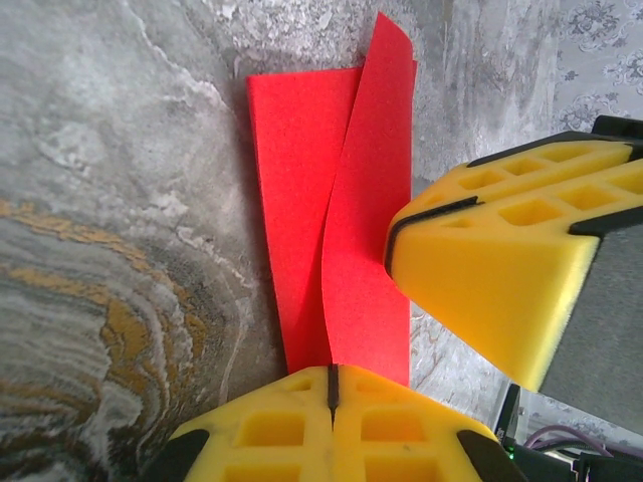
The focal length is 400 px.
Operator: In this picture, how far from the camera is the spot at pixel x=608, y=196 in m?
Robot: That's 0.079 metres.
Operator: Depth estimate for the red paper plane seen at x=300, y=201, please. Use m.
Robot: Roughly 0.085 metres.
Operator: In terms of depth, which comes first from the camera: the spot at pixel x=570, y=263 or the spot at pixel x=499, y=188?
Robot: The spot at pixel x=570, y=263 is closer.
Operator: How far into the scene is the spot at pixel x=240, y=311, counting from the camera in m?
Robot: 0.078 metres or so.
Operator: Find the distance between the spot at pixel x=184, y=113 and the camera. Use m.
Robot: I'd say 0.062 metres.
